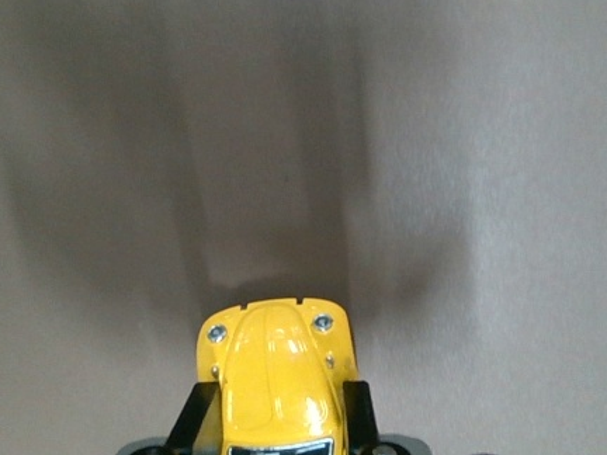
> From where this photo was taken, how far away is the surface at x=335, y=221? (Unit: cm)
17 centimeters
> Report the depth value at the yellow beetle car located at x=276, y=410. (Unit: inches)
6 inches
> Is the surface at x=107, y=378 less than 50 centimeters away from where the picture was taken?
yes
